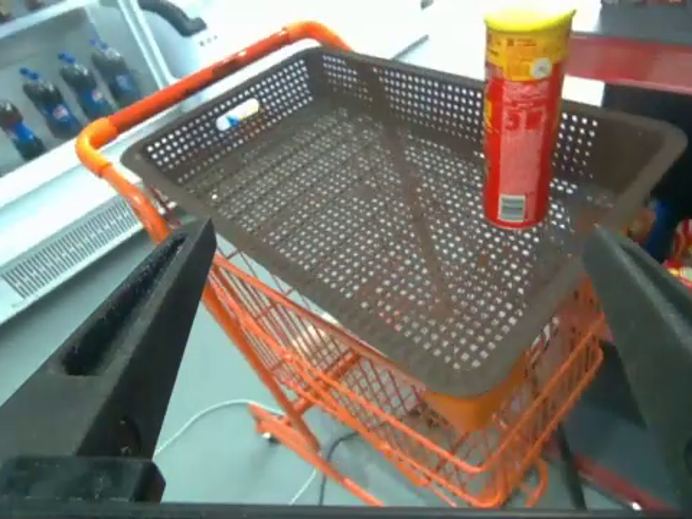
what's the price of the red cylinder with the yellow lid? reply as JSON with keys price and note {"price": null, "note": "can't tell the price from the photo"}
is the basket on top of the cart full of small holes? Yes, its sides and bottom are perforated all over.
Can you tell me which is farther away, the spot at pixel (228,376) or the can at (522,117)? the spot at pixel (228,376)
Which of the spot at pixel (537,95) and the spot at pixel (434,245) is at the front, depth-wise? the spot at pixel (537,95)
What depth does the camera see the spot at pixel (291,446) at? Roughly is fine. 108 cm
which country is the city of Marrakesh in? Morocco
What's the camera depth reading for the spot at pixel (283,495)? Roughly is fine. 104 cm
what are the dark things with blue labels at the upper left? They're bottles of a dark drink, likely cola.
